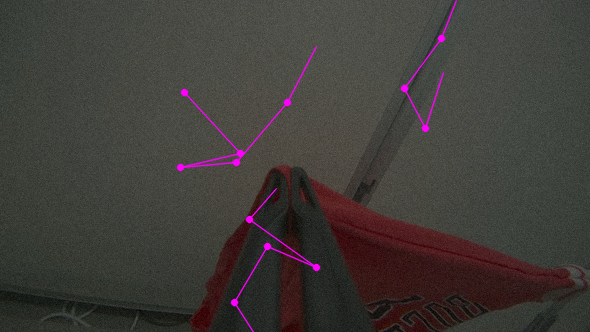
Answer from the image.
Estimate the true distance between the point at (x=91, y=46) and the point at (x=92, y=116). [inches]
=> 4.1
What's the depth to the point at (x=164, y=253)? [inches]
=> 17.6
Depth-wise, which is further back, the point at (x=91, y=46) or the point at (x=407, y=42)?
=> point at (x=407, y=42)
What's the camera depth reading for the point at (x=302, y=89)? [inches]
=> 15.1
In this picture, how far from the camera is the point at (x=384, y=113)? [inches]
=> 16.7
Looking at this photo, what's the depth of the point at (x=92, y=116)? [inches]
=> 13.4
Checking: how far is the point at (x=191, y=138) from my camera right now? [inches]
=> 14.9
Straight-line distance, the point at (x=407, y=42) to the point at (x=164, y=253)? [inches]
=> 24.0
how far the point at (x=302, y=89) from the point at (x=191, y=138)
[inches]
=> 8.1
